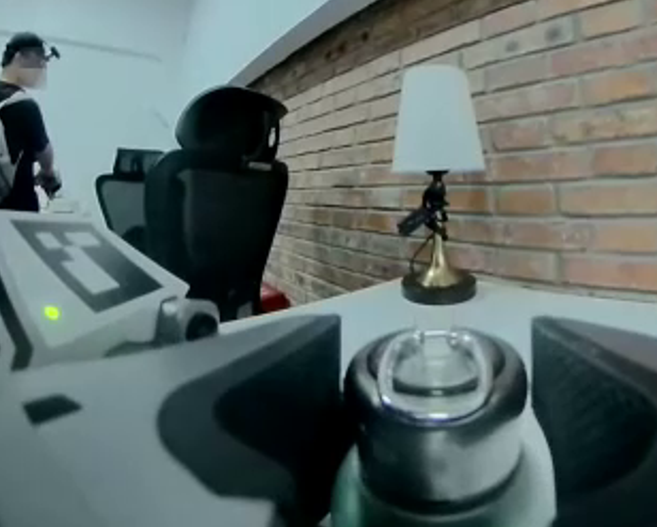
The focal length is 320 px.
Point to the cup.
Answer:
(527, 515)

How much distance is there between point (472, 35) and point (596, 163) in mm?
359

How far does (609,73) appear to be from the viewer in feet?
0.987

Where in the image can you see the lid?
[431, 410]

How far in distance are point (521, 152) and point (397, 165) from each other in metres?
0.222

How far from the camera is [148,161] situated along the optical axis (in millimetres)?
1808

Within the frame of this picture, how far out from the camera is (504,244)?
52.4 cm

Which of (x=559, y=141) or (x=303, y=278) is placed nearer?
(x=559, y=141)

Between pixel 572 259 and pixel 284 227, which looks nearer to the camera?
pixel 572 259

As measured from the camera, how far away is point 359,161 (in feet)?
2.737

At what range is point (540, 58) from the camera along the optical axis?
1.258 ft

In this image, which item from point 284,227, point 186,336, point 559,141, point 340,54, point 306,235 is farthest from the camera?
point 284,227

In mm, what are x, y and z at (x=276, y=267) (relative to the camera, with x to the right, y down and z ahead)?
(-209, 19, 1366)

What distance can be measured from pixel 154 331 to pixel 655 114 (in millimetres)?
572

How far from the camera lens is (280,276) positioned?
1.344m

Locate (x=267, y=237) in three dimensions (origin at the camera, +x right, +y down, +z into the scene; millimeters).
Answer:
(-171, -68, 943)

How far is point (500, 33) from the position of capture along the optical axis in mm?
430

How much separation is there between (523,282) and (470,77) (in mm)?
407

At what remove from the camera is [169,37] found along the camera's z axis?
101.20 inches
